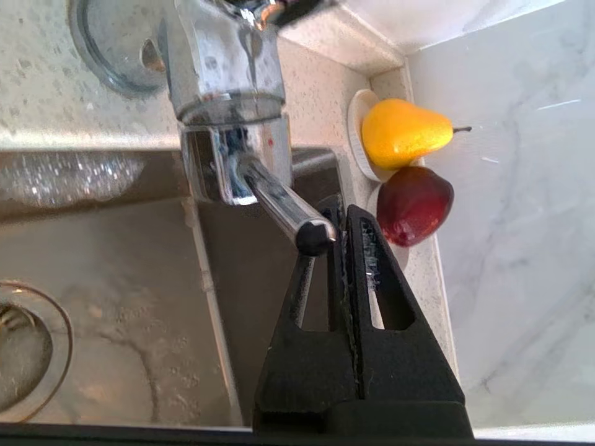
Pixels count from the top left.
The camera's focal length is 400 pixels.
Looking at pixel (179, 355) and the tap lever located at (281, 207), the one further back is pixel (179, 355).
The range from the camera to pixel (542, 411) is 18.6in.
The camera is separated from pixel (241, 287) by 19.3in.
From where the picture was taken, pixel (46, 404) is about 13.5in away.
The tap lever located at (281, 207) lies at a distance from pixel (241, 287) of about 15.1in.
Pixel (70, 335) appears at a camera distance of 14.2in.
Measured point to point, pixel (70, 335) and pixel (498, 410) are 19.5in apart.
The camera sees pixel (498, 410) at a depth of 19.5in.
